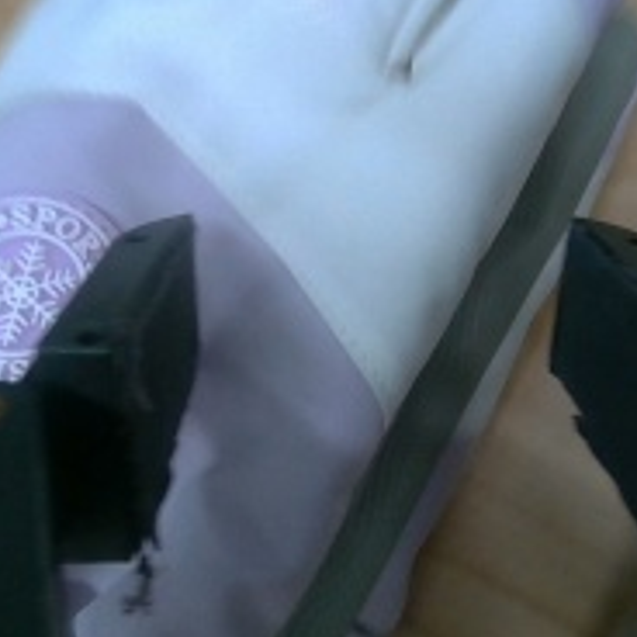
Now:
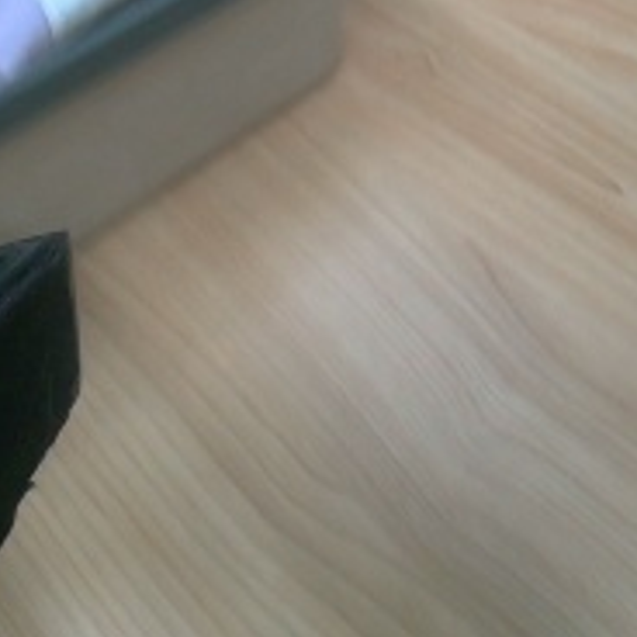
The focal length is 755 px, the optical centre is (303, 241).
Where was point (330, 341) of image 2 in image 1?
hidden
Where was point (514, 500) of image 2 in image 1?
hidden
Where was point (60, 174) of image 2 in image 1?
out of view
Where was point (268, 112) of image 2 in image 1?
out of view
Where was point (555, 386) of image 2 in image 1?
hidden
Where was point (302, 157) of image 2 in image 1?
out of view
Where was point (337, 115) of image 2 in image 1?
out of view
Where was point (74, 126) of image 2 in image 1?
out of view
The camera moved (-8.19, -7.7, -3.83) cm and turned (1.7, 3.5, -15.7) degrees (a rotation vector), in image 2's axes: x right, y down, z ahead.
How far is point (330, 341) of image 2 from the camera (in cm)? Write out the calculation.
Match in image 1: hidden, so can't triangulate
Estimated depth ≈ 25.5 cm
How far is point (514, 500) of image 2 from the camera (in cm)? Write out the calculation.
Match in image 1: hidden, so can't triangulate
Estimated depth ≈ 22.2 cm
